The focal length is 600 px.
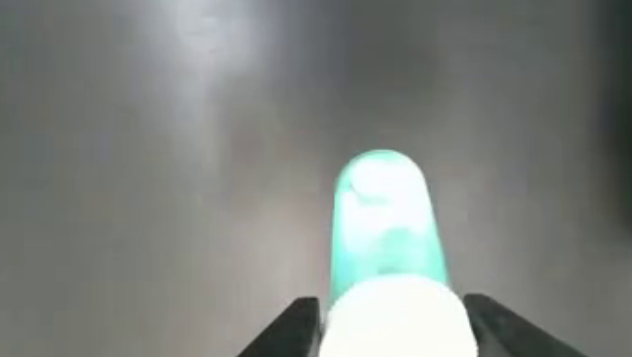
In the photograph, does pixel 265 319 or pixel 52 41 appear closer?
pixel 52 41

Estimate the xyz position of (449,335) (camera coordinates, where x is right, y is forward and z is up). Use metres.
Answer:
(0.022, 0.098, -0.026)

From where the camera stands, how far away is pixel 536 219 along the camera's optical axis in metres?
0.272

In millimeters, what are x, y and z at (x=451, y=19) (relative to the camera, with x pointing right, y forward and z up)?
(57, 256, 66)

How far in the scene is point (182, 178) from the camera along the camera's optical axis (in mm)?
271

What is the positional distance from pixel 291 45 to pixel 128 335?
15.4cm

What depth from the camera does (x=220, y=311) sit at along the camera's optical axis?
28.3 centimetres

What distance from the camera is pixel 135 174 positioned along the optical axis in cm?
27.0

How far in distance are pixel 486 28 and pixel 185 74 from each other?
128mm

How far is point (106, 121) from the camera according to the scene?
26.6 cm

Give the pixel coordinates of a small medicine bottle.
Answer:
(383, 221)

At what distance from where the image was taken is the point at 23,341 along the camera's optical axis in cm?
28.7

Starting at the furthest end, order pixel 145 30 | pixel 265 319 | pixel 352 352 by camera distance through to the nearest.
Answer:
pixel 265 319 → pixel 145 30 → pixel 352 352

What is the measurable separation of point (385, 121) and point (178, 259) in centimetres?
11.3

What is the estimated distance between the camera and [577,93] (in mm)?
261

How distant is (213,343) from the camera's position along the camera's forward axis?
0.938 ft

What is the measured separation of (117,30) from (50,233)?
0.095m
